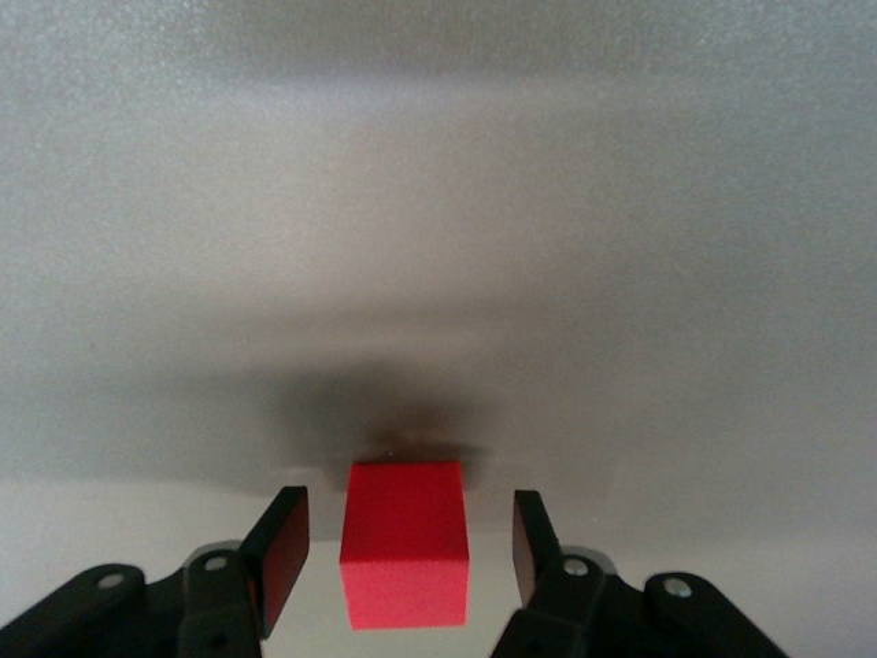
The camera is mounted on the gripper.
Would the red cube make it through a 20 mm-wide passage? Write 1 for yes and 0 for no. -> 0
